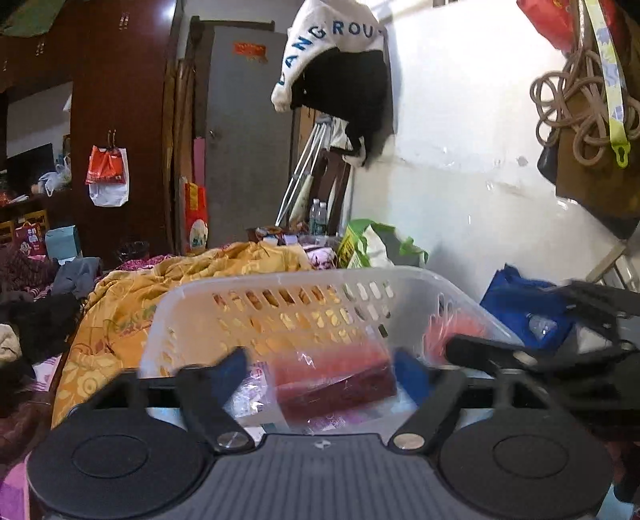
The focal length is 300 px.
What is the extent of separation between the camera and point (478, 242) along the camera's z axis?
82.0cm

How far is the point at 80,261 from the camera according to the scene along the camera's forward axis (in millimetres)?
1040

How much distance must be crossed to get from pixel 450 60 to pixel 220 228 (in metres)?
2.25

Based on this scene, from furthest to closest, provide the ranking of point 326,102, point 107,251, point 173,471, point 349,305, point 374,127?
point 107,251
point 374,127
point 326,102
point 349,305
point 173,471

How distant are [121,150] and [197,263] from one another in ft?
4.55

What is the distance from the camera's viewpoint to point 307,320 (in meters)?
0.31

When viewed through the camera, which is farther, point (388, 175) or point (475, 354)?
point (388, 175)

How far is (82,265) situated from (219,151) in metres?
1.62

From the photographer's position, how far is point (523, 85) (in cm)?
52.8

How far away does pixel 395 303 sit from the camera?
0.31 m

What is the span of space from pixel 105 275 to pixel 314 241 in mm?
959

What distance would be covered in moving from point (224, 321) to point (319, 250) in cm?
87.6

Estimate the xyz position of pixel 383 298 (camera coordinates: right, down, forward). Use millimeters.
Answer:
(68, 16, 312)

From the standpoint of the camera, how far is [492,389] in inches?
3.20

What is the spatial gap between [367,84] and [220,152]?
1614 millimetres

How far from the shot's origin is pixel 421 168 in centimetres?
101.8

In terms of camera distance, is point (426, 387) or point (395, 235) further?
point (395, 235)

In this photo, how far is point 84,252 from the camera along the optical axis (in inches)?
71.39

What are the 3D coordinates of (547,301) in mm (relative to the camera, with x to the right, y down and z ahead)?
(153, 12, 156)

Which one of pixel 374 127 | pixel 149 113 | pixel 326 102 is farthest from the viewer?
pixel 149 113

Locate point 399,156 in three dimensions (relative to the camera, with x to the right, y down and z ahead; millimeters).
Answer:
(335, -530, 1132)

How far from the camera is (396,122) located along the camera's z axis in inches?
43.62

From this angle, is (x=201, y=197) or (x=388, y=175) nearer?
(x=388, y=175)
